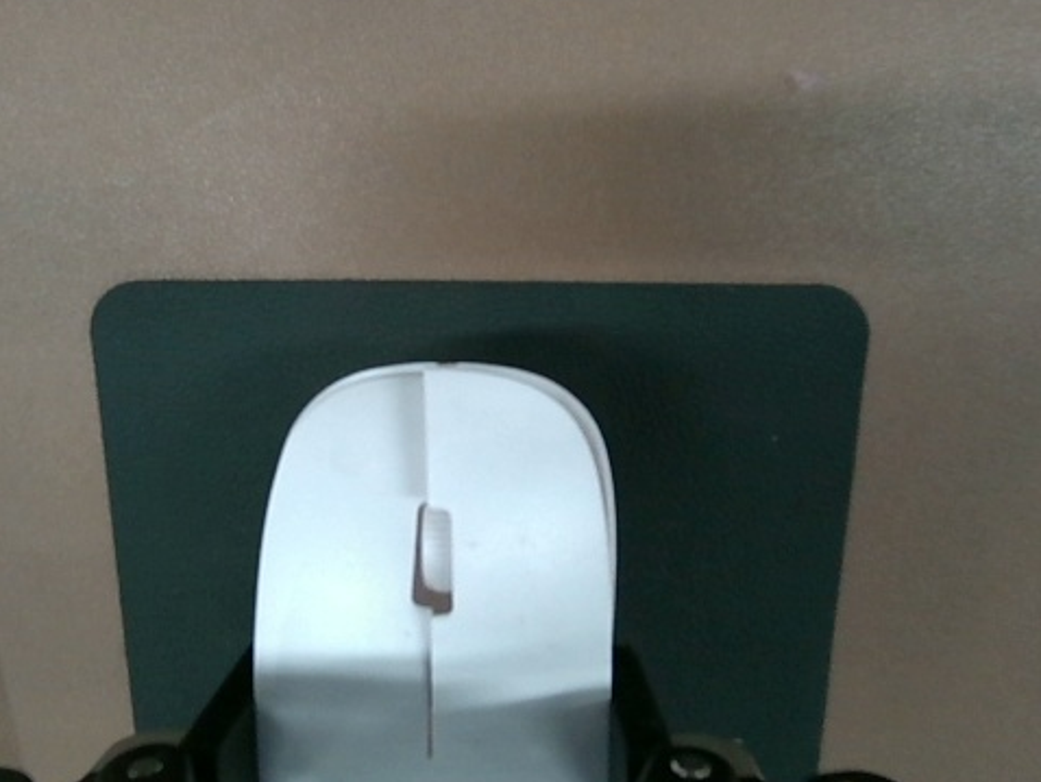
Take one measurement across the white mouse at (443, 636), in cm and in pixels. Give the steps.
Real size ≈ 5.6 cm
Opposite edges: (255, 636), (610, 636)
Size in the image = 610 − 255 = 355 px
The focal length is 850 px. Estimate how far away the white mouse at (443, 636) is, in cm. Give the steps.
Depth = focal length × real size ÷ size in the image = 850 × 5.6 ÷ 355 = 13.4 cm
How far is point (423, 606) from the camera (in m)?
0.131
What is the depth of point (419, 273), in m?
0.177
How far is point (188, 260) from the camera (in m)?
0.177
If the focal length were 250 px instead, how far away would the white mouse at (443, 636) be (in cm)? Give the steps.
Depth = focal length × real size ÷ size in the image = 250 × 5.6 ÷ 355 = 3.9 cm
